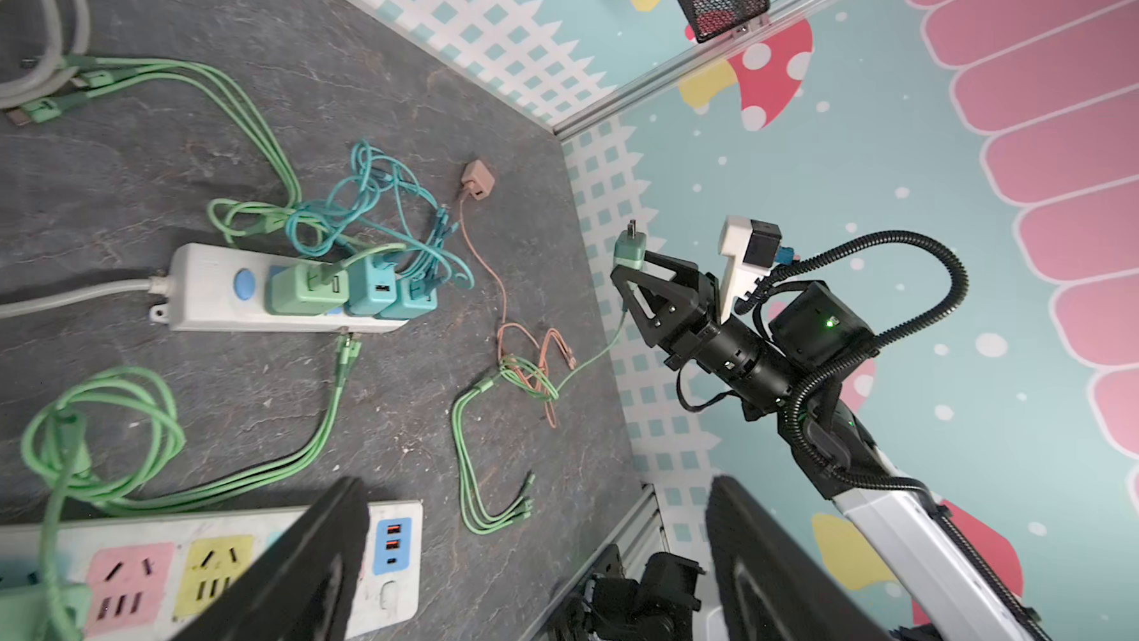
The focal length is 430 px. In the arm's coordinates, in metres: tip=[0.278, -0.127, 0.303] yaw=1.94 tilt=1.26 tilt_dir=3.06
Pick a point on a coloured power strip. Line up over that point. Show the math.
Coloured power strip: at (157, 567)
Where the gripper would land: (118, 535)
Gap right in the image ≈ 0.022 m
Gap up in the image ≈ -0.014 m
Image right, in the arm's axes = (cos(yaw), sin(yaw)) = (cos(1.94), sin(1.94)) = (-0.361, 0.933)
Image up, in the arm's axes = (-sin(yaw), cos(yaw)) = (-0.933, -0.361)
Move = gap right × image right + gap up × image up = 0.022 × (-0.361, 0.933) + (-0.014) × (-0.933, -0.361) = (0.005, 0.026) m
Target = tip + move = (0.278, -0.127) + (0.005, 0.026) = (0.283, -0.101) m
Length of the move = √(0.005² + 0.026²) = 0.026 m
Lined up before the move (within 0.02 m)? 0.026 ≥ 0.02, so no
